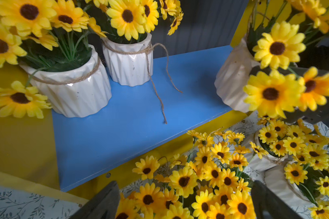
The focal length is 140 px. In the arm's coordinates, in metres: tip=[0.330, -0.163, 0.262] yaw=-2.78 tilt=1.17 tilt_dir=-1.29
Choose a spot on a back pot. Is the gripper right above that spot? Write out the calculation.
Back pot: pixel (129, 63)
Spot straight below the gripper: (171, 204)
Gap right in the image ≈ -0.088 m
Gap up in the image ≈ 0.191 m
Image right, in the arm's axes = (cos(yaw), sin(yaw)) = (cos(-2.78), sin(-2.78)) = (-0.935, -0.354)
Image up, in the arm's axes = (-sin(yaw), cos(yaw)) = (0.354, -0.935)
Move = gap right * image right + gap up * image up = -0.088 * (-0.935, -0.354) + 0.191 * (0.354, -0.935) = (0.150, -0.147) m
New position = tip + move = (0.330, -0.163) + (0.150, -0.147) = (0.480, -0.310) m
Length of the move = sqrt(0.150^2 + (-0.147)^2) = 0.210 m
Lined up (within 0.02 m)? 0.210 >= 0.02, so no
